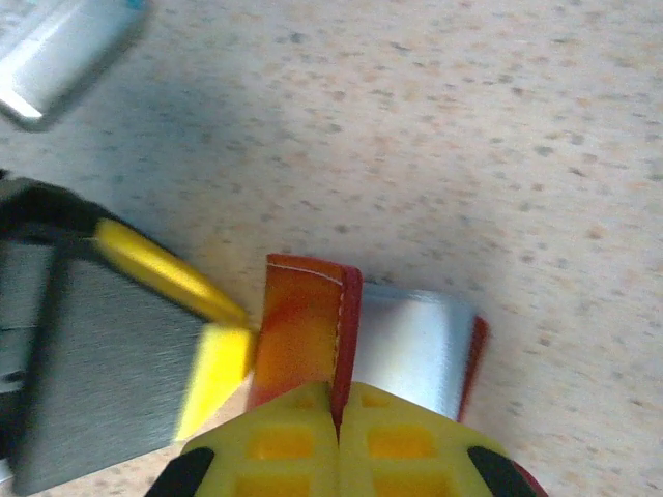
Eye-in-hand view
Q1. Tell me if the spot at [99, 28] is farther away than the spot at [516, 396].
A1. no

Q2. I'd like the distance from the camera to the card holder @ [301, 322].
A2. 0.127 metres

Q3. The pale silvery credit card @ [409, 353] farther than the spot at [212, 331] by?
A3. 0.030 metres

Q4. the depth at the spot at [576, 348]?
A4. 0.126 metres

